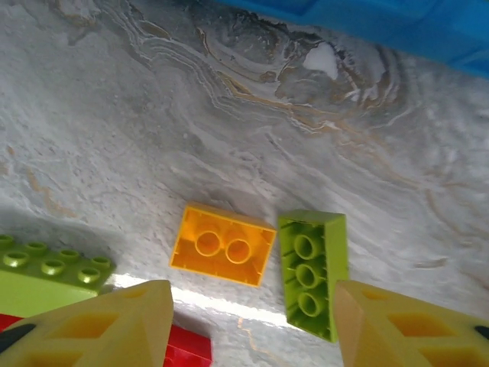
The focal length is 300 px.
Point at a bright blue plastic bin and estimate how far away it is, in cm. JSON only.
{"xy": [445, 30], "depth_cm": 12.8}
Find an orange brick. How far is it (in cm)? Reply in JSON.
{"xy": [221, 244], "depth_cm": 15.2}
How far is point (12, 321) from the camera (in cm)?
13.9
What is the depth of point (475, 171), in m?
0.20
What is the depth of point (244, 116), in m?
0.17
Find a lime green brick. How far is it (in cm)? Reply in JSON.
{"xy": [313, 236], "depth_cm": 15.3}
